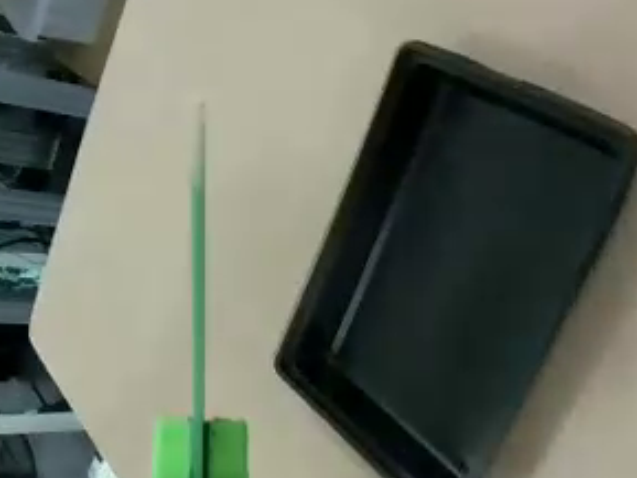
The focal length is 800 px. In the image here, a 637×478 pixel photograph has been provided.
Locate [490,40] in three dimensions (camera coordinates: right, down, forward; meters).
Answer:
(0.088, -0.098, 0.382)

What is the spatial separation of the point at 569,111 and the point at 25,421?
6.519 feet

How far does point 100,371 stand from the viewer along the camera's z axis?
620 millimetres

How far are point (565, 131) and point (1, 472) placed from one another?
2.73 meters

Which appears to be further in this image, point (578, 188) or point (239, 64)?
point (239, 64)

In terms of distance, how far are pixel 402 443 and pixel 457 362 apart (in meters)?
0.05

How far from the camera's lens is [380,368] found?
413mm

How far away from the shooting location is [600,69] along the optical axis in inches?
13.31

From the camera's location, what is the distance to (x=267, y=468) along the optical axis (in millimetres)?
467

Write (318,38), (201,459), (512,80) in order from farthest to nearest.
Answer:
(318,38) → (512,80) → (201,459)

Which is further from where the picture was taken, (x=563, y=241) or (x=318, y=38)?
(x=318, y=38)

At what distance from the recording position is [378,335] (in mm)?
416

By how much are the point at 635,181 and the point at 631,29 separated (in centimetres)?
6.8

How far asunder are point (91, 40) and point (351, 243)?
5.145 feet

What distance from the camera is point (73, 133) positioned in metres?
2.13

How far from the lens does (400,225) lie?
0.41 metres

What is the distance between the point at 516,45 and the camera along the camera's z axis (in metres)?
0.37

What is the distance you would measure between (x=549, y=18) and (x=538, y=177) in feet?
0.25

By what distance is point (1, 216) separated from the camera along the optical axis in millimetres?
1624

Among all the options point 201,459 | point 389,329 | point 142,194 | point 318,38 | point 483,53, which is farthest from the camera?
point 142,194

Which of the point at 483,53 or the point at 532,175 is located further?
the point at 483,53

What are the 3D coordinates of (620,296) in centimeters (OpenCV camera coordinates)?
(13.1, 2.4, 32.4)

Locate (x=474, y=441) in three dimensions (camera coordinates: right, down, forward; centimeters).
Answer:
(7.6, 9.5, 36.4)
